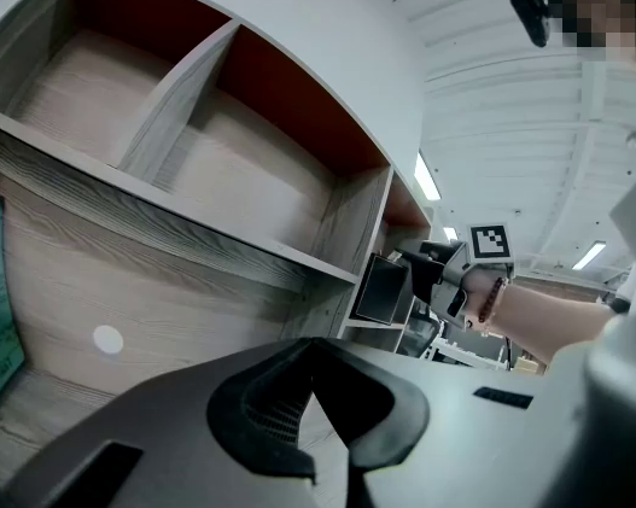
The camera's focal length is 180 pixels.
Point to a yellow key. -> I can't spot any yellow key.
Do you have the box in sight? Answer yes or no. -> Yes
